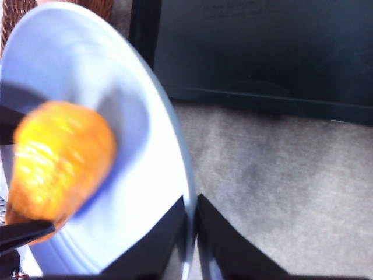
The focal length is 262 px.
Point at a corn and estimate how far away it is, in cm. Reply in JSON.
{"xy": [59, 163], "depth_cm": 12.5}
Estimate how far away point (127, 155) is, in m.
0.142
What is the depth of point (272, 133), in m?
0.180
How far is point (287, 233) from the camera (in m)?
0.173
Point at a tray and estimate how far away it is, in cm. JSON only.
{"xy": [263, 52], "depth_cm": 18.3}
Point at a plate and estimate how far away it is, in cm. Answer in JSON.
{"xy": [151, 174], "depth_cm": 13.2}
